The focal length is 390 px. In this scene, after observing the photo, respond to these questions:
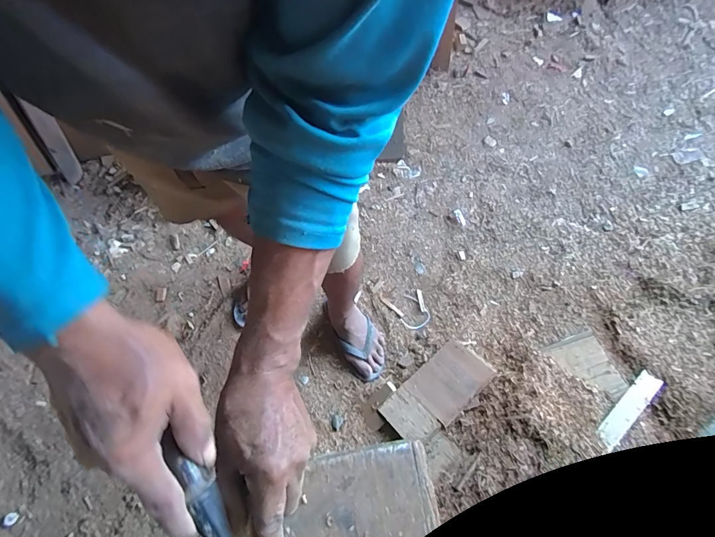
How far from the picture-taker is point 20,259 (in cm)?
22.0

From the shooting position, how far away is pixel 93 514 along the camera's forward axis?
36.25 inches

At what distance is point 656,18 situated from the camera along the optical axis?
1447 millimetres

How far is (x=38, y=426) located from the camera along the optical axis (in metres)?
1.014

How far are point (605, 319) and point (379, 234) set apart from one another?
66.0cm

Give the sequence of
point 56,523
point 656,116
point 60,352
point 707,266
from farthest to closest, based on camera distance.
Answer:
1. point 656,116
2. point 707,266
3. point 56,523
4. point 60,352

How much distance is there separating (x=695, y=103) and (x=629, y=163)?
0.395m

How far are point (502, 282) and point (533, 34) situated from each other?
1.022 metres

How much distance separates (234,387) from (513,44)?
158.6cm

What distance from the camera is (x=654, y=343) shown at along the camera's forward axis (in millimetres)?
998

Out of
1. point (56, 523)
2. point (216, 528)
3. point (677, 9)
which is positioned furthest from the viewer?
point (677, 9)

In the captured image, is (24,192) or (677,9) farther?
(677,9)

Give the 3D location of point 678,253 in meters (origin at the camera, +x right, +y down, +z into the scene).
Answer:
(0.921, -0.043, 1.110)

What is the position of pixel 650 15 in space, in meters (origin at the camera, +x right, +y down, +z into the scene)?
(1.101, -0.951, 1.456)

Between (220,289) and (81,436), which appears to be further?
(220,289)

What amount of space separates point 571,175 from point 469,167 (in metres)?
0.326

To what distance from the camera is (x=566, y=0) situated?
4.966ft

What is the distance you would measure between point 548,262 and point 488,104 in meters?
0.595

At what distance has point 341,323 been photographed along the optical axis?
99.5 cm

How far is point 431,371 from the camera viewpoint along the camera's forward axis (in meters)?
0.998

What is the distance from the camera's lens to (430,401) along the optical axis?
0.953 meters

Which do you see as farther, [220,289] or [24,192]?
[220,289]

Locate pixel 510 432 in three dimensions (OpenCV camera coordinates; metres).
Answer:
(0.342, 0.367, 0.867)
